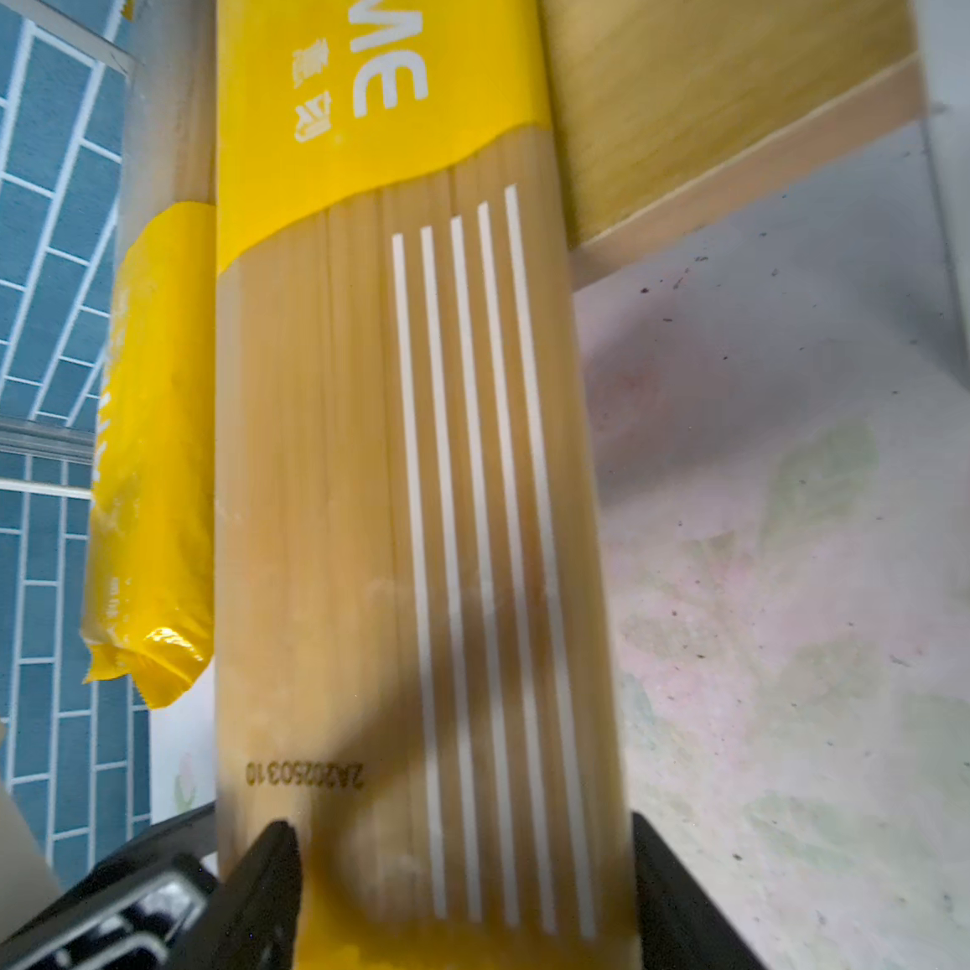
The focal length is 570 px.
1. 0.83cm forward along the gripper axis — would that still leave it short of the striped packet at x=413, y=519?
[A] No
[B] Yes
B
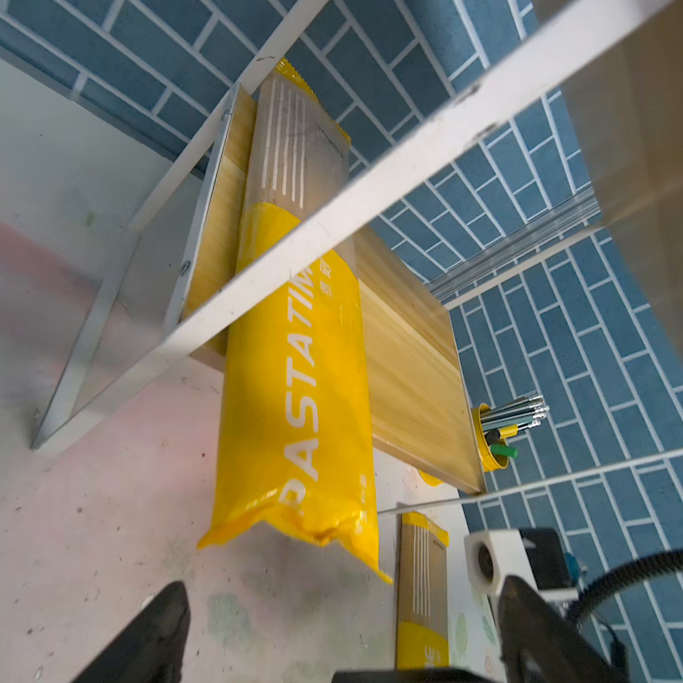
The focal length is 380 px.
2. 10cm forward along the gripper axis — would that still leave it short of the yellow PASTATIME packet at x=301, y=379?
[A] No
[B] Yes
A
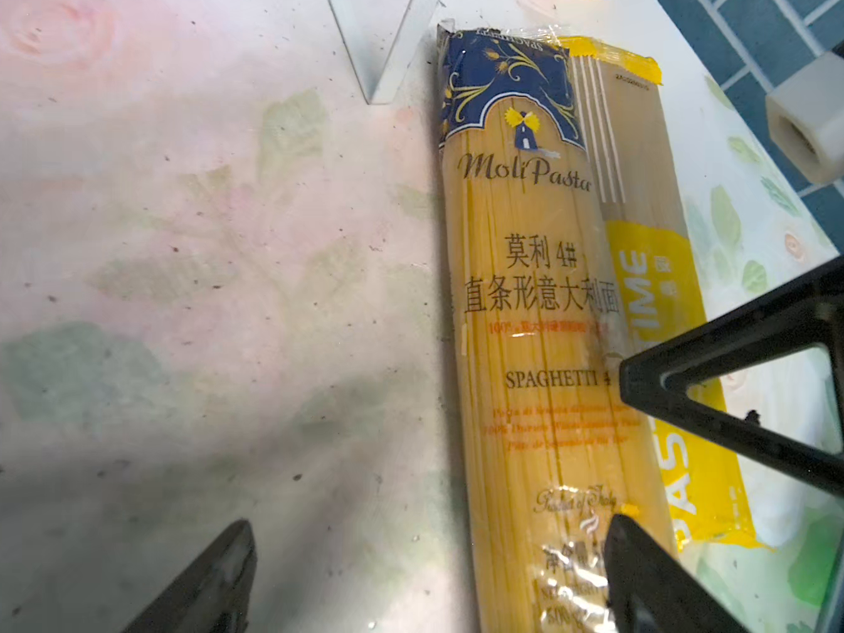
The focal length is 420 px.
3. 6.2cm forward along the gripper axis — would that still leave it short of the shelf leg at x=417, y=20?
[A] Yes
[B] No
A
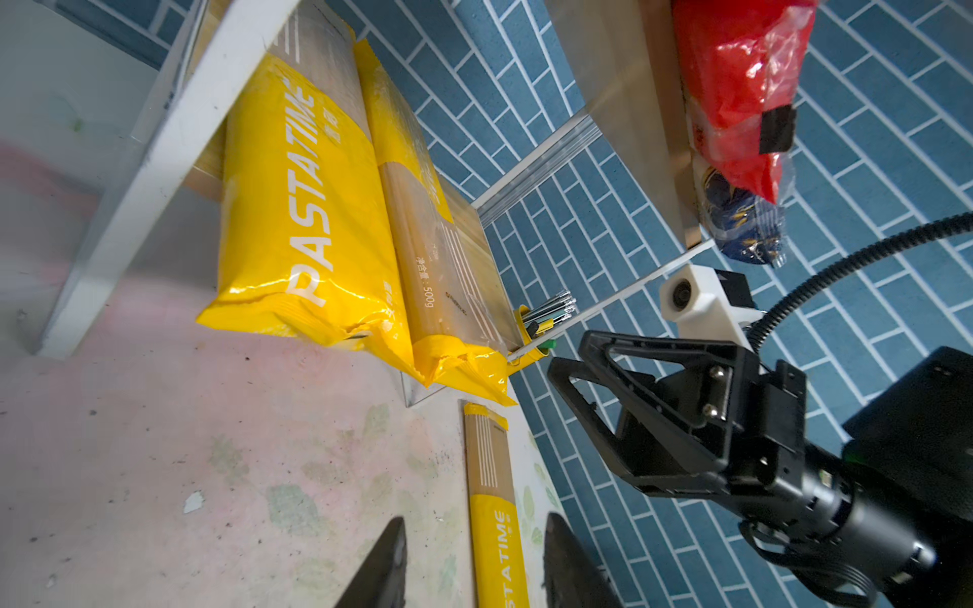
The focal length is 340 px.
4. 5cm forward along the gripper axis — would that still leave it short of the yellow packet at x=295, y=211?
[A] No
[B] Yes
B
